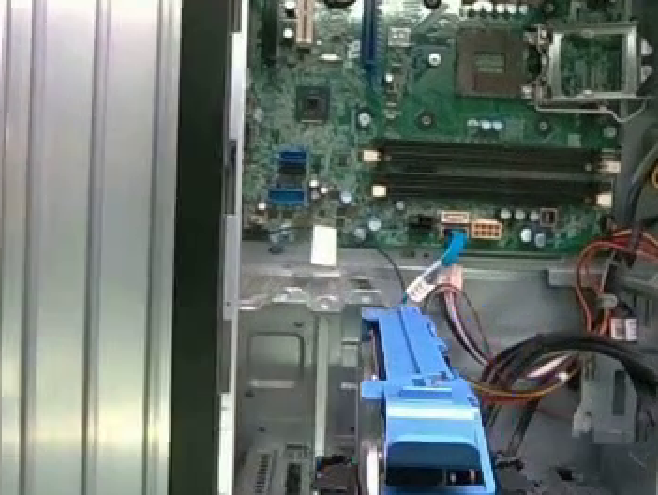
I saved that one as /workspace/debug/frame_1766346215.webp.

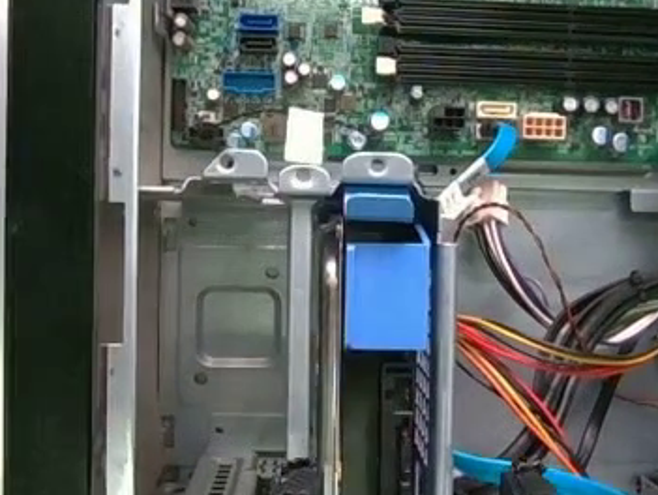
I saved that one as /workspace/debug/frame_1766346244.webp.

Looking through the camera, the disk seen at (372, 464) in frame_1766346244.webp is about 7.4 inches away.
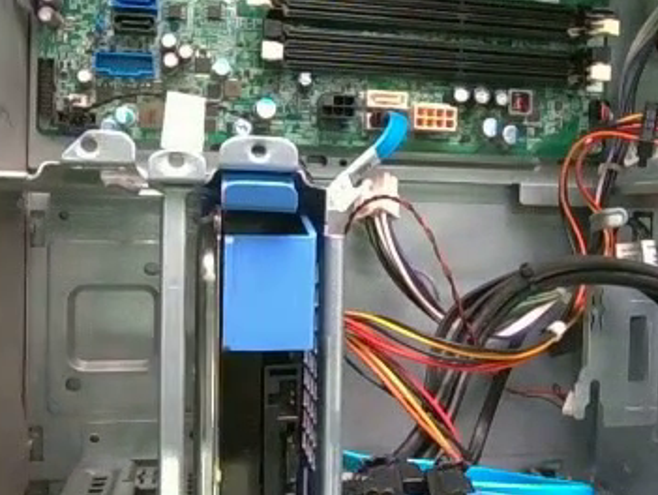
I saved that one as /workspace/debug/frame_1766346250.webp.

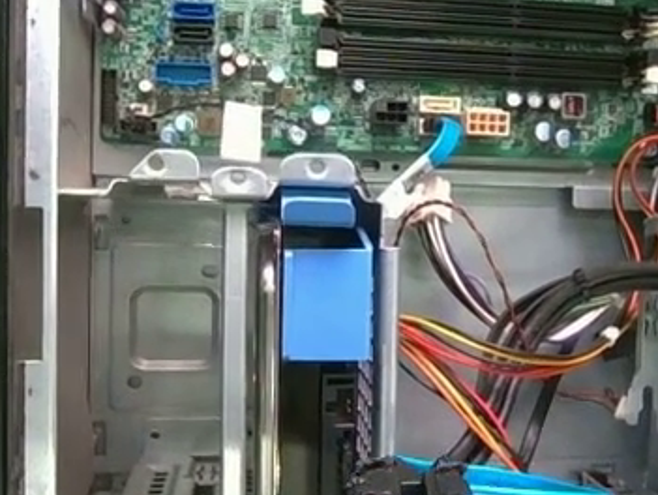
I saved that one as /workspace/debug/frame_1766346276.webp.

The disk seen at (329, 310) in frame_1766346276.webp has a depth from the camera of 6.9 inches.
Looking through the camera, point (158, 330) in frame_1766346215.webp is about 19.0 inches away.
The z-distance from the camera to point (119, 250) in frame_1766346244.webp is 6.7 inches.
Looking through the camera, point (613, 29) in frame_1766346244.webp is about 12.4 inches away.
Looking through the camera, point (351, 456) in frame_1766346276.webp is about 7.1 inches away.
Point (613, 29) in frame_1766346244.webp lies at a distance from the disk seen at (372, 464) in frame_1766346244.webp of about 9.0 inches.
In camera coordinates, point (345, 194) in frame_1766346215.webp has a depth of 17.9 inches.
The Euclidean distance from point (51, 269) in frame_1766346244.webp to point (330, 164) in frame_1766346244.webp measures 6.9 inches.
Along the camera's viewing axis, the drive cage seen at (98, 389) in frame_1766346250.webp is 12.4 inches out.
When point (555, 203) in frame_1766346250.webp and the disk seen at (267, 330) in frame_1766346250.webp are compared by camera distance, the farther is point (555, 203) in frame_1766346250.webp.
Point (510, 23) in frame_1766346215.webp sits 17.9 inches from the camera.
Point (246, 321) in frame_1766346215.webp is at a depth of 18.9 inches.
